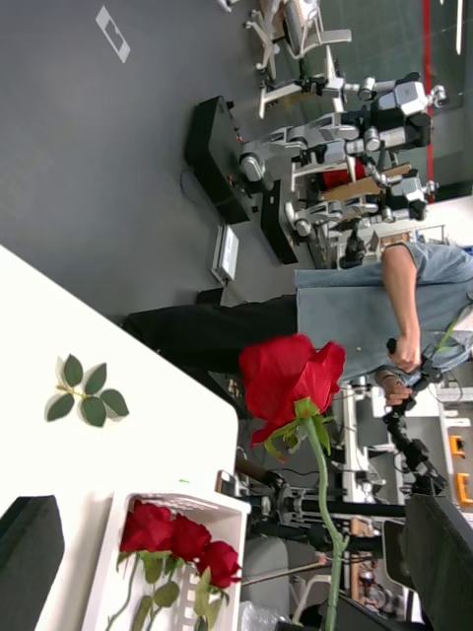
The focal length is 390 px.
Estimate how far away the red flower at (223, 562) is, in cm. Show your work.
Real size ≈ 5.5 cm
Opposite edges: (211, 576), (234, 550)
Size in the image = √((234 − 211)² + (576 − 550)²) = 35 px
Distance from the camera = focal length × real size / size in the image = 390 × 5.5 / 35 = 61.3 cm
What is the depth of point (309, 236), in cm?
413.5
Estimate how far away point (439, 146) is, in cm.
526.5
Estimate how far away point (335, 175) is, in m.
4.790
